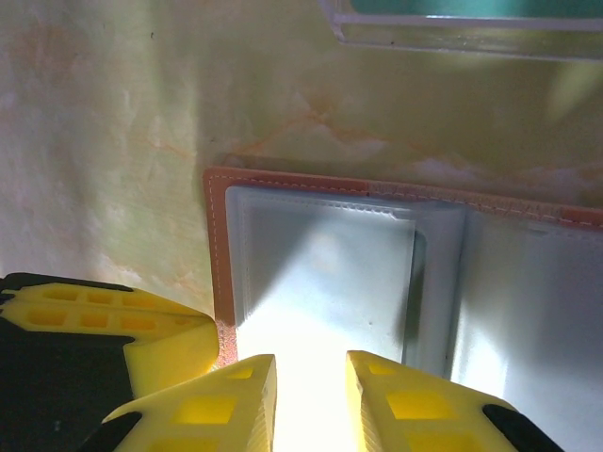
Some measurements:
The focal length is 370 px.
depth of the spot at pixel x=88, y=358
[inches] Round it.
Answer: About 4 in
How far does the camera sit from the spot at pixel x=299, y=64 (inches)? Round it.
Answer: About 4 in
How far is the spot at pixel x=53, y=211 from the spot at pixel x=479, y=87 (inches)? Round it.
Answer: About 9 in
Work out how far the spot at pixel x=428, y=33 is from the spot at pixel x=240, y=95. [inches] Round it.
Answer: About 2 in
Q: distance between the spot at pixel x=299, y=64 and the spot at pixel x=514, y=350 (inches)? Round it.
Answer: About 4 in
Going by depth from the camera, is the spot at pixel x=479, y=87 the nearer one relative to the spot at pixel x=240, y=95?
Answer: Yes
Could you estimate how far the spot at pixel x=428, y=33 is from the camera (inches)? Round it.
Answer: About 3 in
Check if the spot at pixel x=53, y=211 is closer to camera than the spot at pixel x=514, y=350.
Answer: No
